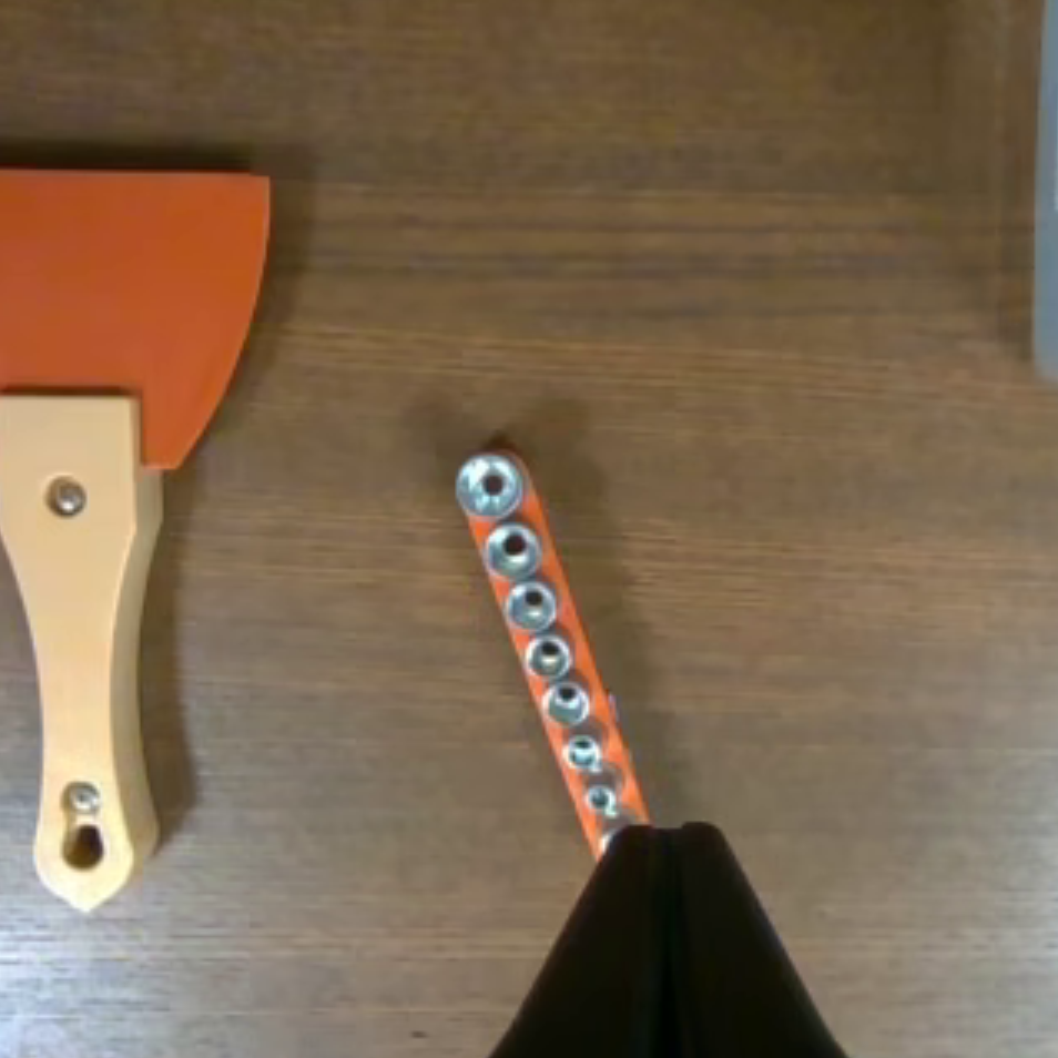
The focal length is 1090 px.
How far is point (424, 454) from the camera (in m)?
0.277
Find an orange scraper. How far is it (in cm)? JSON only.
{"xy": [58, 281], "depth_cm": 25.5}
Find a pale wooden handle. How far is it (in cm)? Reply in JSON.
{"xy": [71, 477], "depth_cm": 25.8}
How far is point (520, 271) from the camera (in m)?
0.273
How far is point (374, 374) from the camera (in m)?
0.274
